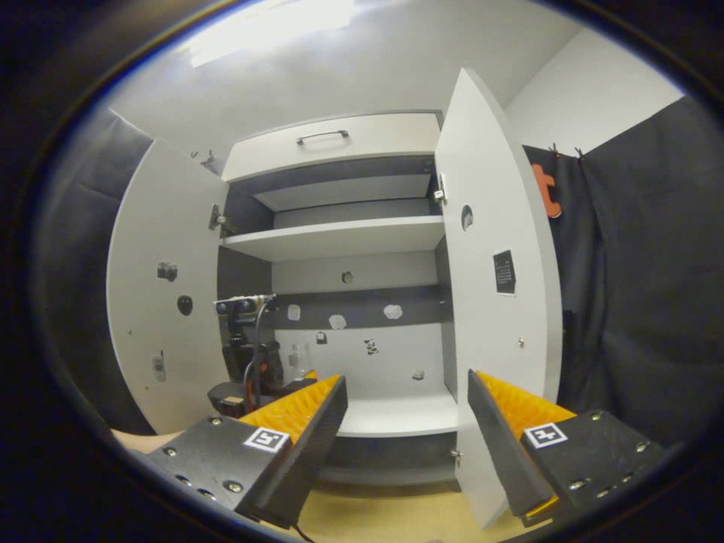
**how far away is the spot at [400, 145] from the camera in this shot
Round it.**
Approx. 43cm

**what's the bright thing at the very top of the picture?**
it's a ceiling light that's switched on.

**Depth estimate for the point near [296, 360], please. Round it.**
Approx. 66cm

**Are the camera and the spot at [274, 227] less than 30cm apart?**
No

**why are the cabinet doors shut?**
they aren't shut, both cabinet doors are standing open.

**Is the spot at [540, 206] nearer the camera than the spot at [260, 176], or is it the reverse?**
The spot at [540, 206]

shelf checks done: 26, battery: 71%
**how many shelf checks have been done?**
26 shelf checks

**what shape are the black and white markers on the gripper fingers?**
square

